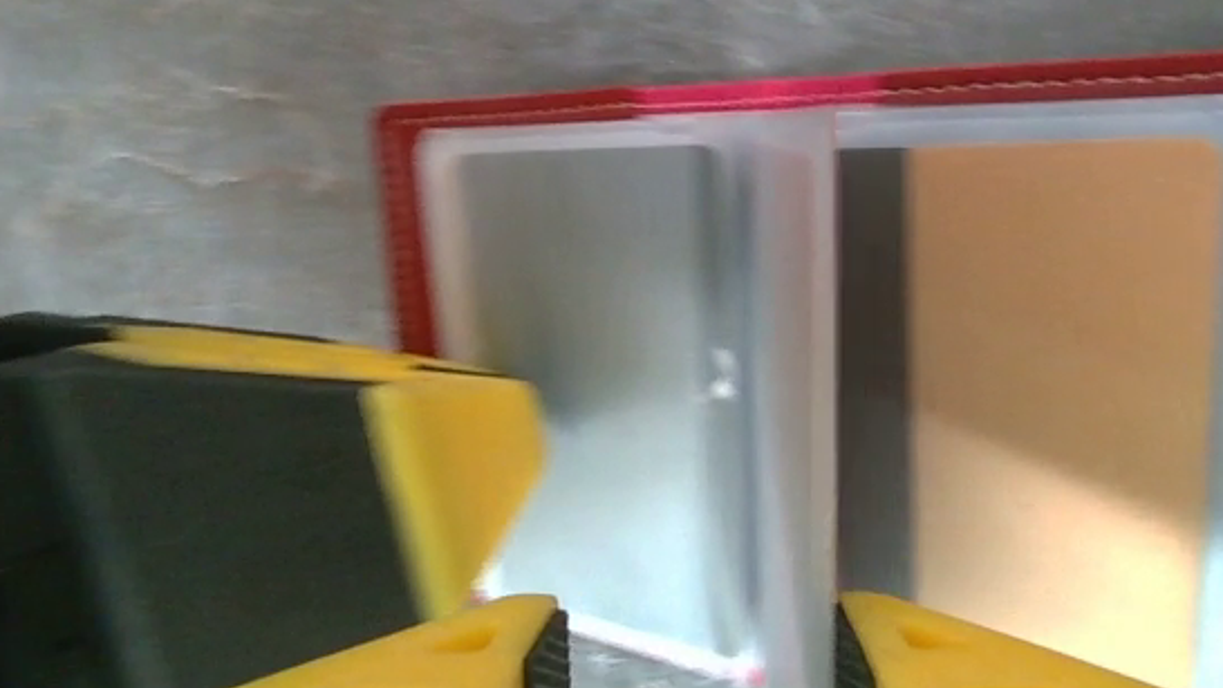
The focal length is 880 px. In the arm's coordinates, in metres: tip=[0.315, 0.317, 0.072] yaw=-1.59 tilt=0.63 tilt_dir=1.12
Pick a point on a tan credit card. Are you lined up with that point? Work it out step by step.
Tan credit card: pixel (1062, 388)
Spot straight below the gripper: (868, 482)
Offset right in the picture ≈ 0.027 m
Offset up in the picture ≈ 0.019 m
Picture right, in the arm's axes = (cos(yaw), sin(yaw)) = (cos(-1.59), sin(-1.59)) = (-0.019, -1.000)
Picture up, in the arm's axes = (-sin(yaw), cos(yaw)) = (1.000, -0.019)
Move = offset right · picture right + offset up · picture up = 0.027 · (-0.019, -1.000) + 0.019 · (1.000, -0.019) = (0.018, -0.027) m
Goal = tip + move = (0.315, 0.317) + (0.018, -0.027) = (0.333, 0.290) m
Length of the move = √(0.018² + (-0.027)²) = 0.032 m
Lined up (within 0.02 m)? 0.032 ≥ 0.02, so no
